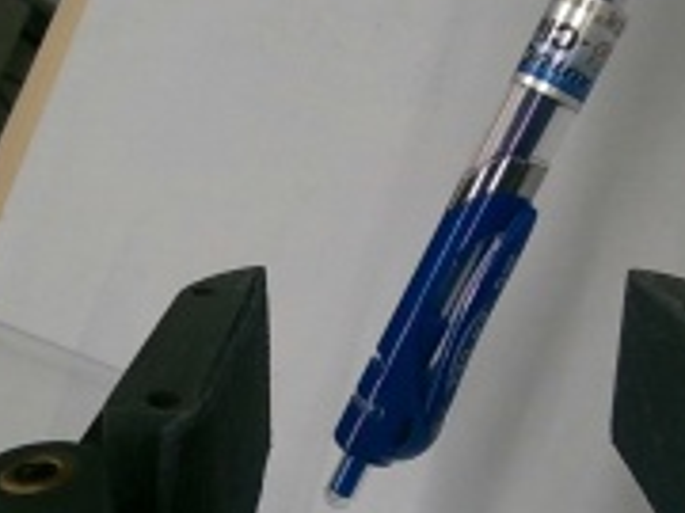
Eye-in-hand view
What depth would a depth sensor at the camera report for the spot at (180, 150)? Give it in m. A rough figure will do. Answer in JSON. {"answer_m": 0.33}
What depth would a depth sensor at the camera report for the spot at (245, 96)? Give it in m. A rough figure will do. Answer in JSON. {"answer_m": 0.32}
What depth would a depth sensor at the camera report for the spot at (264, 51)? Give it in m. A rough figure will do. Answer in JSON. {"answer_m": 0.32}
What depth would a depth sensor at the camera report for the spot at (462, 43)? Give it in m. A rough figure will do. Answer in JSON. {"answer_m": 0.25}
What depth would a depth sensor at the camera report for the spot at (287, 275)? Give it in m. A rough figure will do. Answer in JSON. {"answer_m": 0.26}
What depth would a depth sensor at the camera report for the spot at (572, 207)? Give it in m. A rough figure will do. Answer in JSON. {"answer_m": 0.20}
